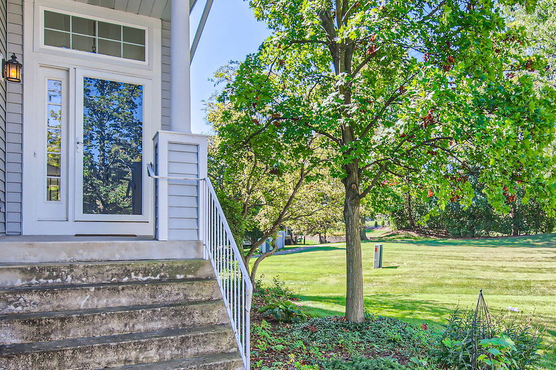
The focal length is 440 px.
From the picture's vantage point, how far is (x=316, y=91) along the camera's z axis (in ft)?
21.6

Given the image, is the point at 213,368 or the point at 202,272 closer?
the point at 213,368

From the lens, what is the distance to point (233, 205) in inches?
295

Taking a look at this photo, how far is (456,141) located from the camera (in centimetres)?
513

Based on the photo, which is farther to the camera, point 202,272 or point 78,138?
point 78,138

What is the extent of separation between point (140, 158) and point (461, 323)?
4.39 m

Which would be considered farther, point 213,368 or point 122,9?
point 122,9

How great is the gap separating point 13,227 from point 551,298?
1043cm

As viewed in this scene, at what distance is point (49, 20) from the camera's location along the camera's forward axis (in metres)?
5.63

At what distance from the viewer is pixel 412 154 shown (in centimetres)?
573

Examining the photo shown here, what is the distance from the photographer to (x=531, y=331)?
15.9 ft

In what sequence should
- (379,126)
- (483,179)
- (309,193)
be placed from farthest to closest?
(309,193)
(379,126)
(483,179)

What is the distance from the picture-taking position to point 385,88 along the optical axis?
672cm

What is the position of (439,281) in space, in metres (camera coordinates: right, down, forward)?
(4.63, 2.75, 11.79)

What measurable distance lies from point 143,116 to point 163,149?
3.95 feet

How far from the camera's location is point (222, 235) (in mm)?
4334

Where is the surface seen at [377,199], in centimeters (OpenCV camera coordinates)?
(163, 24, 691)

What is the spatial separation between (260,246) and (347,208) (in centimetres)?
348

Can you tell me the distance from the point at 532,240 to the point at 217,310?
768 inches

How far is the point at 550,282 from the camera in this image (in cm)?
1100

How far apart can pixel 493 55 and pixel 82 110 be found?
4.85 metres

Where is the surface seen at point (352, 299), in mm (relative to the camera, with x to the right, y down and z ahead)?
(1142, 1740, 6438)

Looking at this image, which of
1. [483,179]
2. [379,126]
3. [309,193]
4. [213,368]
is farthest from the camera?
[309,193]
